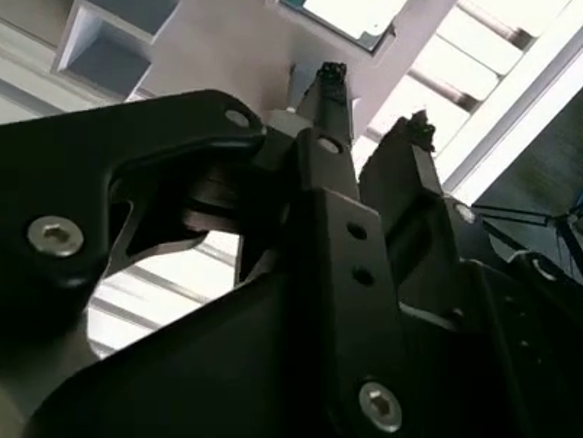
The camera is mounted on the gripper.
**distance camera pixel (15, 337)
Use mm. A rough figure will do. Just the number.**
72

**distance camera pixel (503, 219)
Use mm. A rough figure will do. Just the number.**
1257

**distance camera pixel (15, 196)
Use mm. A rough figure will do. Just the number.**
75

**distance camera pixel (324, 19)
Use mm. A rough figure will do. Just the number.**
245

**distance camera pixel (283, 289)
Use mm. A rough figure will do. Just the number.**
86

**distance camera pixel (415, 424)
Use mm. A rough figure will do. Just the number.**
66

